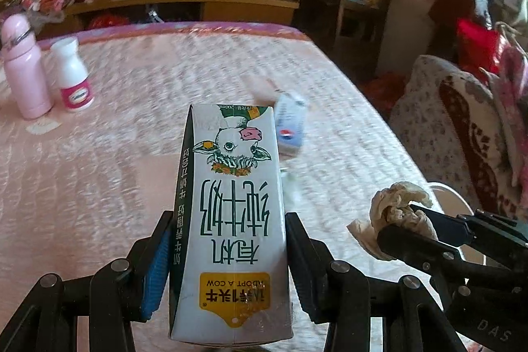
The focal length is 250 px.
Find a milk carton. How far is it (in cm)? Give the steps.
Pixel: (233, 218)
Edges: (176, 225), (284, 225)
Apparent span = 284 − 176 = 108 px
Physical span ≈ 4.4 cm
Depth = focal length × physical span / apparent span = 250 × 4.4 / 108 = 10.2 cm
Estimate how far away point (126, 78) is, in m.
0.40
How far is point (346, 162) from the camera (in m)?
0.31
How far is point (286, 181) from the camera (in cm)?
27.9
